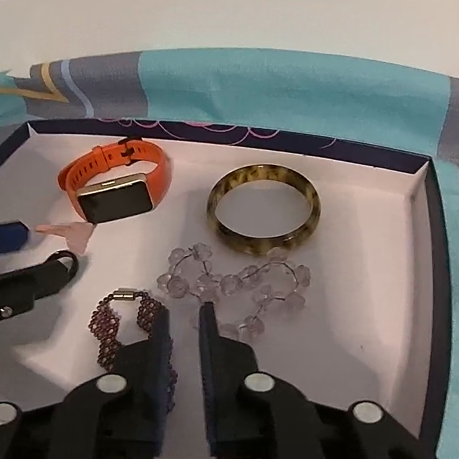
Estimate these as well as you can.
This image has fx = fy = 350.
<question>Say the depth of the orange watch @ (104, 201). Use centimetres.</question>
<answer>It's 19.7 centimetres away.</answer>
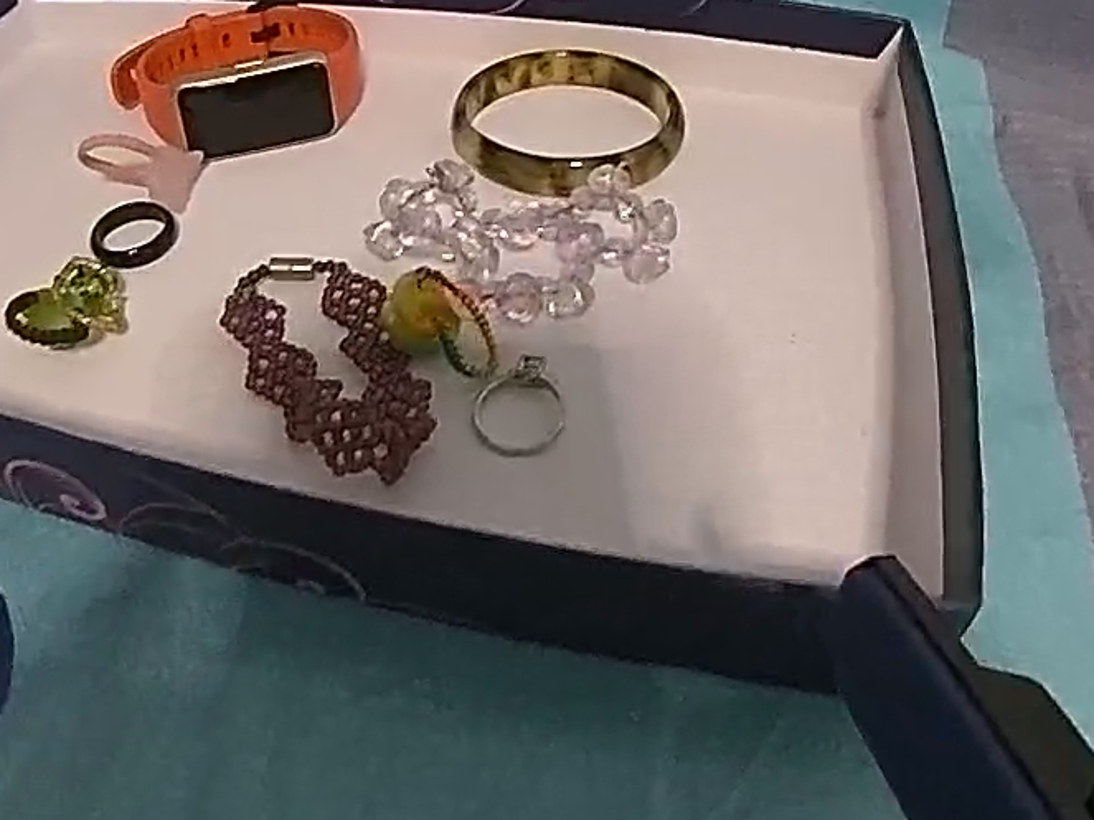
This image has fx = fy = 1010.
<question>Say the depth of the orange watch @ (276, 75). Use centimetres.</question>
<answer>It's 26.0 centimetres away.</answer>
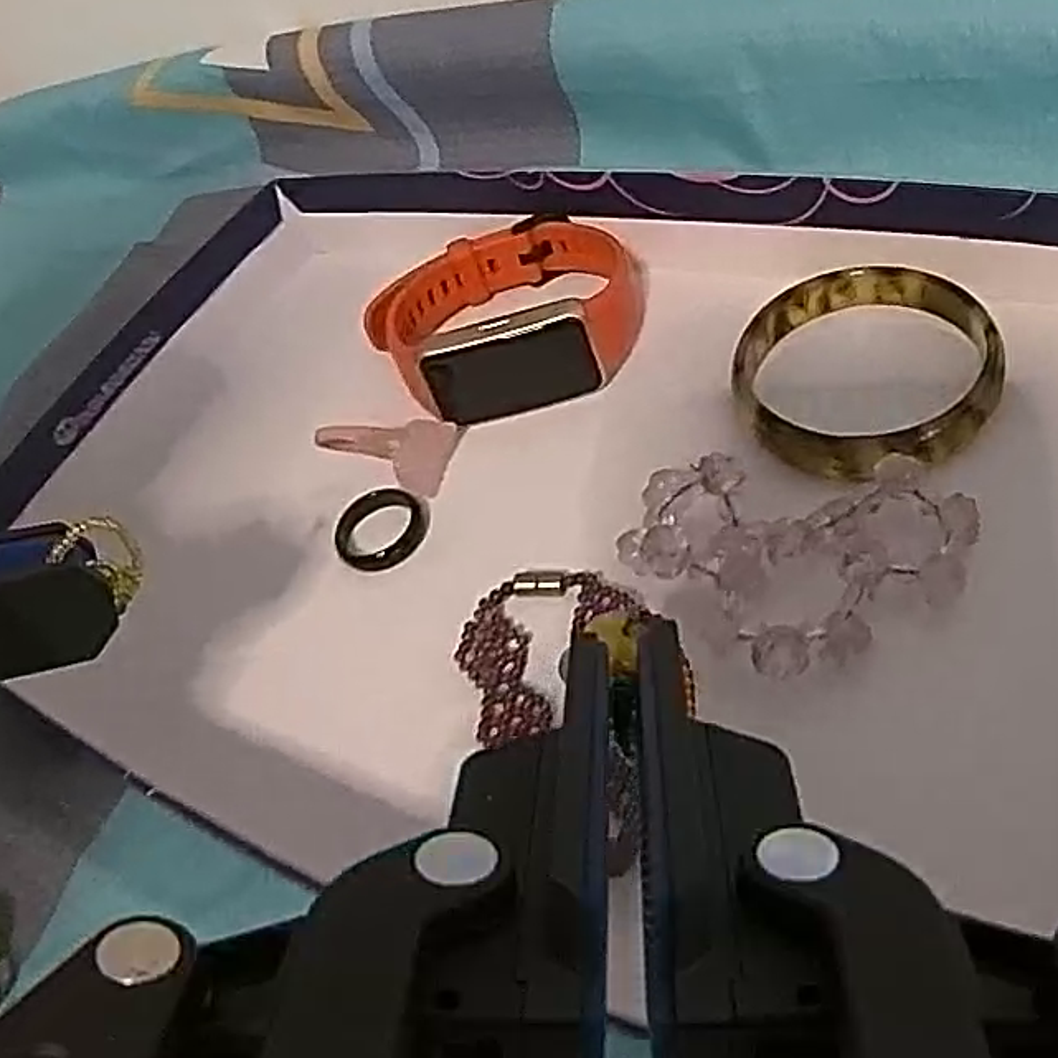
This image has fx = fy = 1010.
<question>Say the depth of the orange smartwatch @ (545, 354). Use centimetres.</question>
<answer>It's 23.6 centimetres away.</answer>
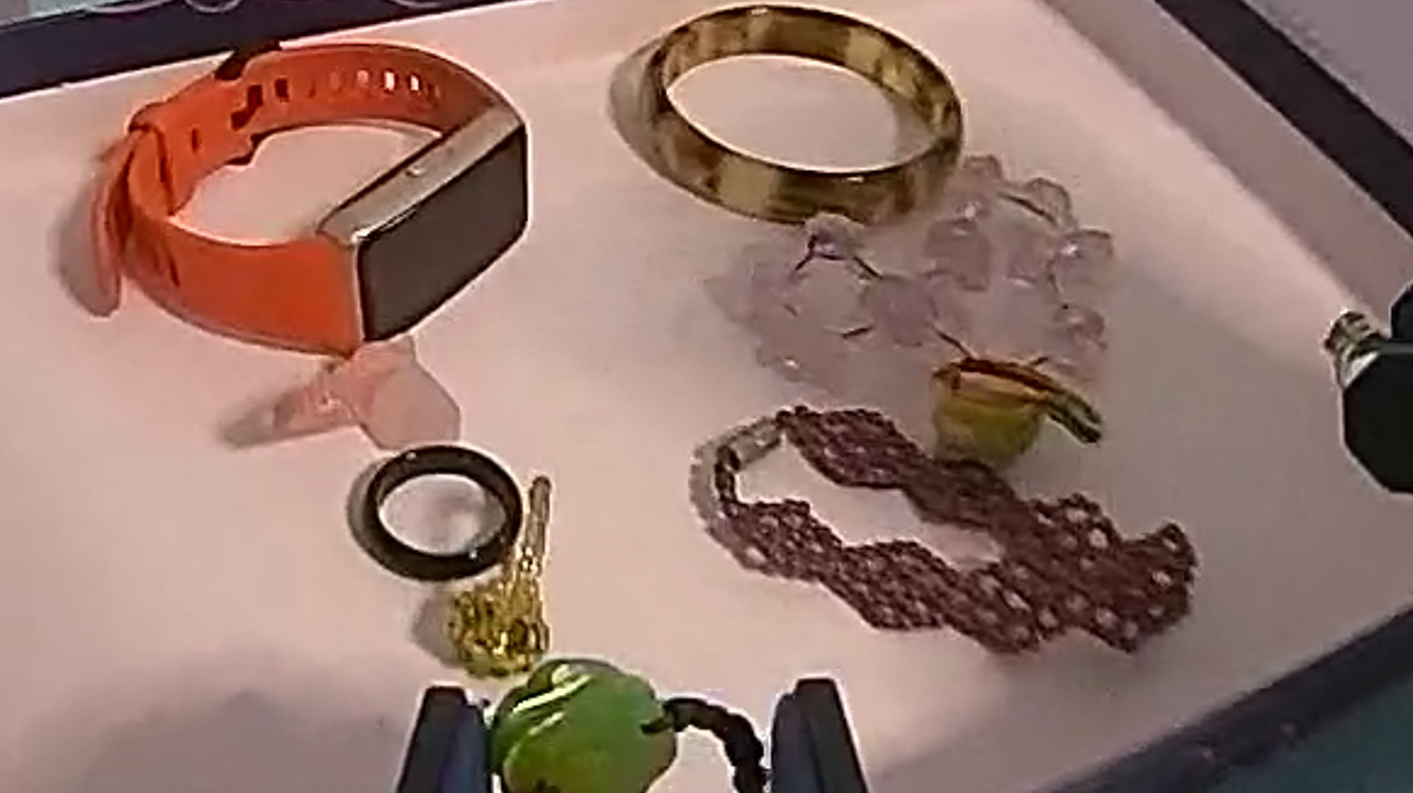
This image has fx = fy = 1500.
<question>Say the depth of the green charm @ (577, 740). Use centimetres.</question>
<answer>It's 11.8 centimetres away.</answer>
